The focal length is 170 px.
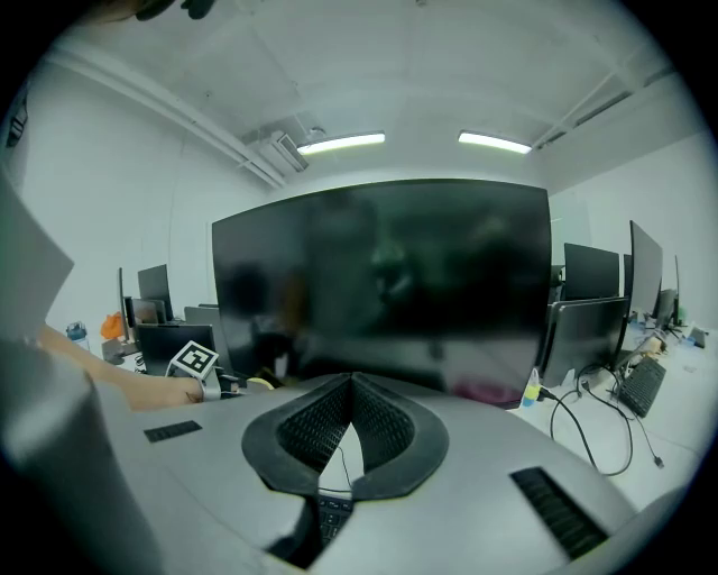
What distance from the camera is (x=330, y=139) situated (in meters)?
1.763

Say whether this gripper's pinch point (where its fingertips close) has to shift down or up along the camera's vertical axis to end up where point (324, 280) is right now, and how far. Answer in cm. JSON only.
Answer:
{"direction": "up", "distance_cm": 6.6}

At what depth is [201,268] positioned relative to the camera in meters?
1.685

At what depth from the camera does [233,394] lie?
0.783ft

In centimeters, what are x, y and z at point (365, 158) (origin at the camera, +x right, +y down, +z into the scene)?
(15.0, -224.2, 251.4)

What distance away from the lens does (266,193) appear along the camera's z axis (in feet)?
9.257

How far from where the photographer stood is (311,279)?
25.4 centimetres

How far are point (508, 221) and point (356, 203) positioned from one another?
0.212 metres

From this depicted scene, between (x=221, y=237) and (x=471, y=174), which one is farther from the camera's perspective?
(x=471, y=174)

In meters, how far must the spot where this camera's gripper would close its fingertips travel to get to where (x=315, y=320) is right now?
0.168

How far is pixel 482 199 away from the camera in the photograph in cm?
17.7

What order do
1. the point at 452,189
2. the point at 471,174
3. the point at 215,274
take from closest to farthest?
1. the point at 452,189
2. the point at 215,274
3. the point at 471,174

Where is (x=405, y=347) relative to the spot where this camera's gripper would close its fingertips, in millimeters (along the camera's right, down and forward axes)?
(78, 33, 128)

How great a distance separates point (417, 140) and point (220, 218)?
3409mm

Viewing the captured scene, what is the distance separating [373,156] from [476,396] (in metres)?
3.346

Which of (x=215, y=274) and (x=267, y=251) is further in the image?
(x=215, y=274)

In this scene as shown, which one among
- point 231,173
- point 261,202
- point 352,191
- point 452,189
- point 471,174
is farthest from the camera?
point 261,202

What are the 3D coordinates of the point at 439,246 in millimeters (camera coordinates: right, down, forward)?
(107, -54, 203)

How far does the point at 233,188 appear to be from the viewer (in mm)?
2065

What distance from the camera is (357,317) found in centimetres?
24.6

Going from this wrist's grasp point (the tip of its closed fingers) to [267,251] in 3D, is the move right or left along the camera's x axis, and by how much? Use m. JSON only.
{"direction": "left", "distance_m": 0.145}

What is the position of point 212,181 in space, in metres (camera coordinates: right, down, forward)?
(-1.971, -1.471, 1.672)

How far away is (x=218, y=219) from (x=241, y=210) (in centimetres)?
51.7

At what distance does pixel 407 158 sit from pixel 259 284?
3.224 meters

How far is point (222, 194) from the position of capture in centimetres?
188.8

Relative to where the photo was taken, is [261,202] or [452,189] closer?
[452,189]

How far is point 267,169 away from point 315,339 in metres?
3.137
